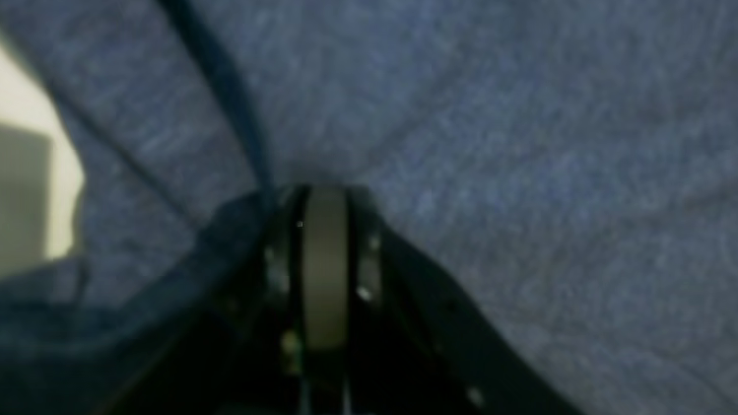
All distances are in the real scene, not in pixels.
### What's the straight distance from the spot at pixel (417, 163) over to the spot at pixel (477, 246)?
1.0 in.

### What's the range from the camera to the spot at pixel (188, 150)?
4.2 in.

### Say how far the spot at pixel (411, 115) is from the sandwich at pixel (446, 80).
No sandwich in this image.

